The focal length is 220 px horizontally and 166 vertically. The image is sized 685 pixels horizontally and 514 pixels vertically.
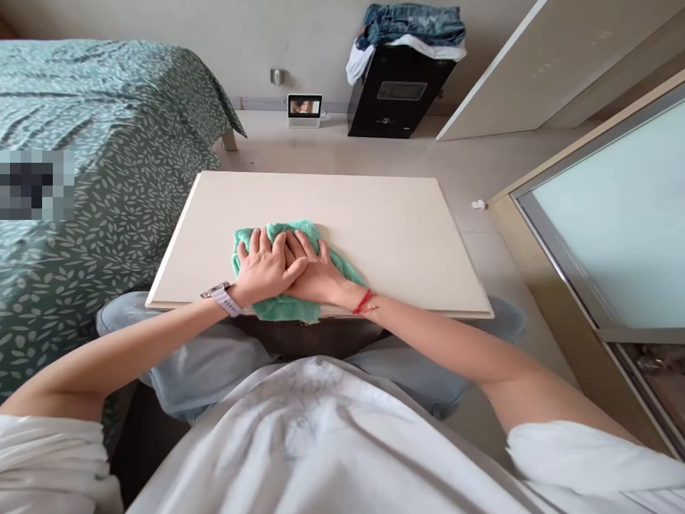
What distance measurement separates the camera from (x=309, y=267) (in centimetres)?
34.3

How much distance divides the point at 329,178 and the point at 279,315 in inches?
15.95

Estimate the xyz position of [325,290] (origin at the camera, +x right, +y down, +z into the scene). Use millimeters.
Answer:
(-26, 64, 323)

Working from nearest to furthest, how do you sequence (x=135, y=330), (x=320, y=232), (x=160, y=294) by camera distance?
(x=135, y=330), (x=160, y=294), (x=320, y=232)

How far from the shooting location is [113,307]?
293 mm

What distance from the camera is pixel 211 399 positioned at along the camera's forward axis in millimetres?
324

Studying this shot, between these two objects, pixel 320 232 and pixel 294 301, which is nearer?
pixel 294 301

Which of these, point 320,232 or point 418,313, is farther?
point 320,232

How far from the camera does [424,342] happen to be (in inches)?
11.76

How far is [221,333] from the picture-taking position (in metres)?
0.40

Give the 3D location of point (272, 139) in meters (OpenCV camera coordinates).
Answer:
(-0.440, -0.966, 1.329)

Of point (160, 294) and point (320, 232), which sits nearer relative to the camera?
point (160, 294)

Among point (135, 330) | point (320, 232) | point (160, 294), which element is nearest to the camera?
point (135, 330)

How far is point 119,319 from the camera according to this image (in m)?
0.28

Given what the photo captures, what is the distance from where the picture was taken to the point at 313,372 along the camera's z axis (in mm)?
359

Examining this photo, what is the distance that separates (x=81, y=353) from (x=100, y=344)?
16 mm

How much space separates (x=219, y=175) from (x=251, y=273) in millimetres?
338

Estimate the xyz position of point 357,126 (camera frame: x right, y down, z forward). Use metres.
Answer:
(0.077, -1.048, 1.416)

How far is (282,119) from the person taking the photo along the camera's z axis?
1.42 metres

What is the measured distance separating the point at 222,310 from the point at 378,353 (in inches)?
16.47

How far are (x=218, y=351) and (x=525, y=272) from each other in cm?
151.4

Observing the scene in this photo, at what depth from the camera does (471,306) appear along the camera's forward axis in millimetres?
419

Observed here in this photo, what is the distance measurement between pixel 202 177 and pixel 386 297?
481 millimetres
